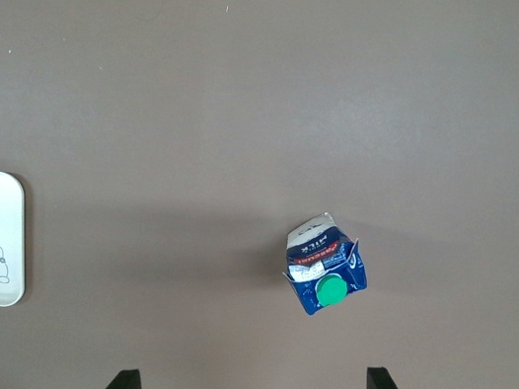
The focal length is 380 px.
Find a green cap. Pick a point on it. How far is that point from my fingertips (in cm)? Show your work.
Where the fingertips would meet: pixel (254, 374), depth ≈ 16.4 cm
Green cap: pixel (331, 287), depth ≈ 39.9 cm
Forward = object depth - fingertip depth = 39.9 - 16.4 = 23.5 cm
Right of the fingertips ≈ 6.4 cm
Down from the fingertips ≈ -0.5 cm
Distance = sqrt(forward^2 + right^2 + down^2) = sqrt(23.5^2 + 6.4^2 + (-0.5)^2) = 24.4 cm
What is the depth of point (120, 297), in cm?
62.6
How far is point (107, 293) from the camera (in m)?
0.625
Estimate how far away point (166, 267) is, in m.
0.614
